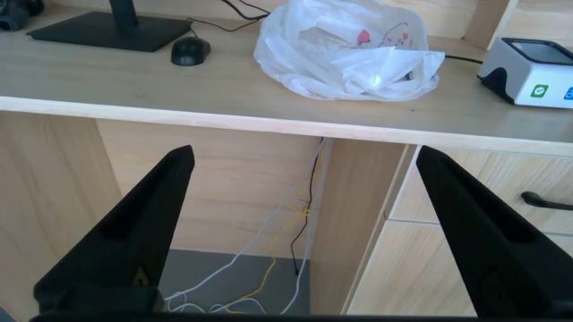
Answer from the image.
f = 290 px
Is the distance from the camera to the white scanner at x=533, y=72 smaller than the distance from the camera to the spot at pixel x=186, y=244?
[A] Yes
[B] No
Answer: [A]
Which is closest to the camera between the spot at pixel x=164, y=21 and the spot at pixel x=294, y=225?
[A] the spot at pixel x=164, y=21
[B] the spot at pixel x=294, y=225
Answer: [A]
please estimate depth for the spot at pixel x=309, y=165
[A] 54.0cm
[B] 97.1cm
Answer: [B]
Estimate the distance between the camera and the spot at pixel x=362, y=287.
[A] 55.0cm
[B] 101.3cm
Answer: [A]
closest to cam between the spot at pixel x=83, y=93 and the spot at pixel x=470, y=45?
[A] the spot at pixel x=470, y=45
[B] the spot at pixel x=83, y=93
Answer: [B]
